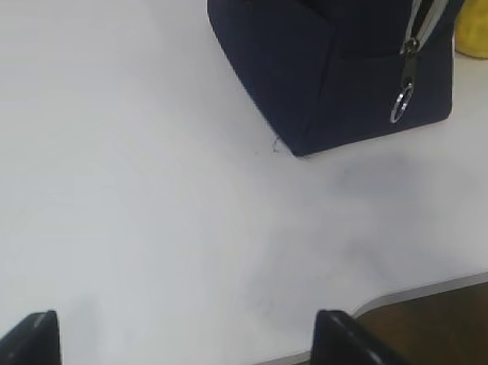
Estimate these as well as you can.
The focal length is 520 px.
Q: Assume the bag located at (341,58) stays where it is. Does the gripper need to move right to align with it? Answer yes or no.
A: Yes.
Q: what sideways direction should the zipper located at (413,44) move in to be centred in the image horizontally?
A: Left.
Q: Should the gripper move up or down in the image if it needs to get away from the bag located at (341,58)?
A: Down.
